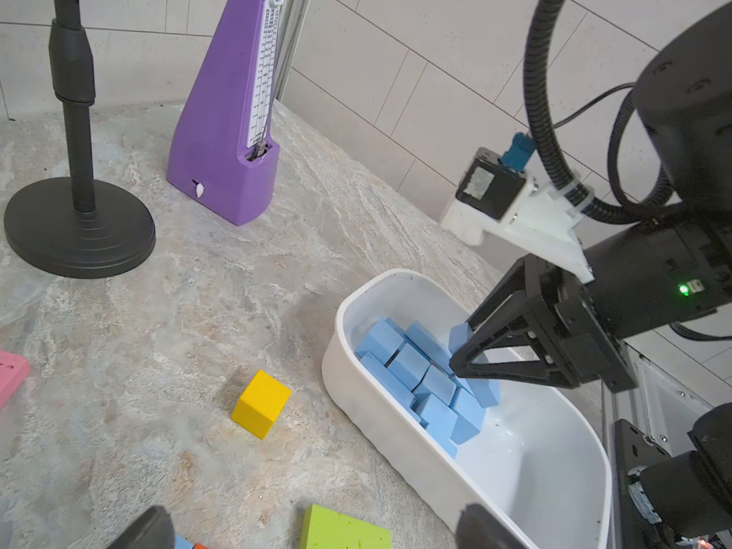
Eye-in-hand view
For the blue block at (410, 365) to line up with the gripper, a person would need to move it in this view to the left.
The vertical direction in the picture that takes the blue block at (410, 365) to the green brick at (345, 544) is down.
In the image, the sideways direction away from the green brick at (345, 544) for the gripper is left.
